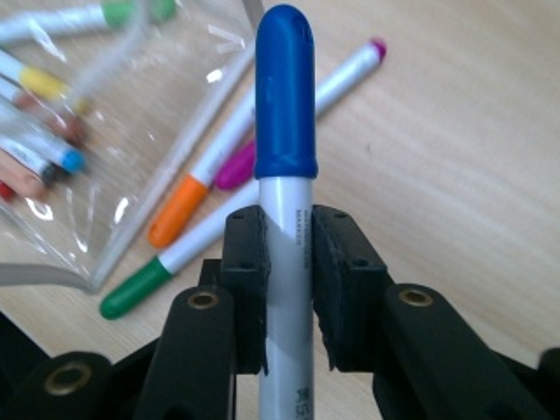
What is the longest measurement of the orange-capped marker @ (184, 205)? Approximately 4.8cm.
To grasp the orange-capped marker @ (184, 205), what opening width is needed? Best guess: 1.7cm.
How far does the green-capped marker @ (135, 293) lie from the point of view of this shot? It's 22.0cm away.
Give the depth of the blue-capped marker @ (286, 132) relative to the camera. Its depth is about 10.4cm.
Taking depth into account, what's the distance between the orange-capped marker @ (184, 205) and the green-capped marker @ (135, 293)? It's about 5.8cm.
